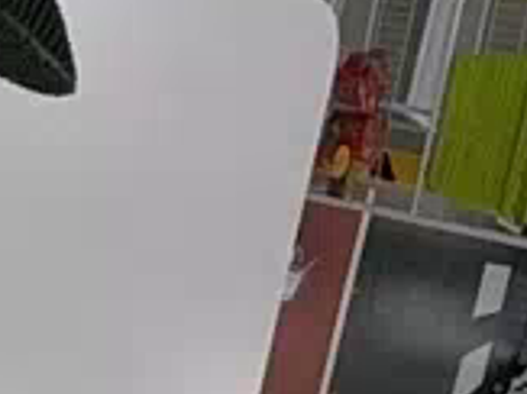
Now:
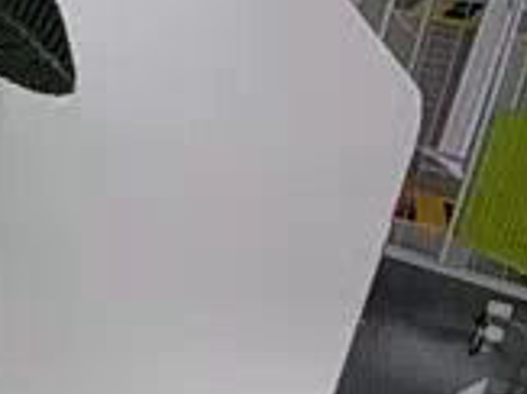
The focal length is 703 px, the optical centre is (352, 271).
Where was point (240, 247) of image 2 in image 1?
[131, 157]
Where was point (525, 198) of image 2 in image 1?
[491, 143]
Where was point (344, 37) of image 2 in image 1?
out of view
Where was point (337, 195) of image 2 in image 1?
[244, 113]
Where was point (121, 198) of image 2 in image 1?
out of view
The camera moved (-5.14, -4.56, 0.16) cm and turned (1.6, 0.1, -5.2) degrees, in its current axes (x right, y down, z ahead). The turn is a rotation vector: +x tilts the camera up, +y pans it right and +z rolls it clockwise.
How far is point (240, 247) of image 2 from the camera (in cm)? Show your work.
Same point in image 1: (131, 157)
Lens distortion: small
With the camera's turn undone = (131, 157) rotated by (-1.6, -0.1, 5.2) degrees = (141, 157)
Parallax in x = 141 - 240 = -99 px
Pixels from centre = 141 - 352 = -211 px
Depth = (focal length * move right - pixels from centre * move ahead) / parallax = (703 * (-5.14) - (-211) * 0.16) / (-99) = (-3613.42 - (-33.76)) / (-99) = -3579.66 / (-99) = 36.2 cm
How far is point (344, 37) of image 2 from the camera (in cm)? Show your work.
Same point in image 1: out of view, so can't triangulate
Depth by eye ~ 38.7 cm
